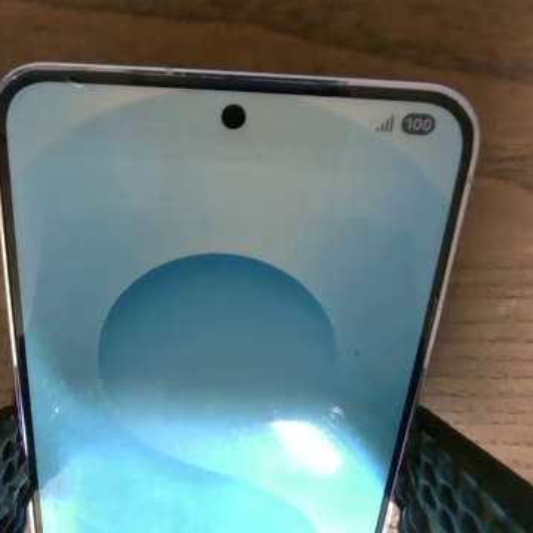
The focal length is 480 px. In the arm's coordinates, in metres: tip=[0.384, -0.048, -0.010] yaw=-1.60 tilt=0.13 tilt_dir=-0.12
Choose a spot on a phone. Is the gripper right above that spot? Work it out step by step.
Phone: at (230, 202)
Spot straight below the gripper: (201, 437)
Error right in the picture ~ 0.004 m
Error up in the picture ~ 0.048 m
Picture right, in the arm's axes = (cos(yaw), sin(yaw)) = (cos(-1.60), sin(-1.60)) = (-0.029, -1.000)
Picture up, in the arm's axes = (-sin(yaw), cos(yaw)) = (1.000, -0.029)
Move = error right * picture right + error up * picture up = 0.004 * (-0.029, -1.000) + 0.048 * (1.000, -0.029) = (0.048, -0.005) m
Goal = tip + move = (0.384, -0.048) + (0.048, -0.005) = (0.432, -0.053) m
Length of the move = sqrt(0.048**2 + (-0.005)**2) = 0.048 m
Lined up (within 0.02 m)? 0.048 >= 0.02, so no
